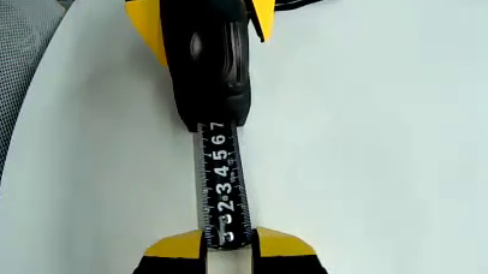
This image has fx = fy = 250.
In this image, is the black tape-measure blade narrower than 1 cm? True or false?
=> False.
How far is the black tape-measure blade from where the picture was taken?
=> About 12 cm.
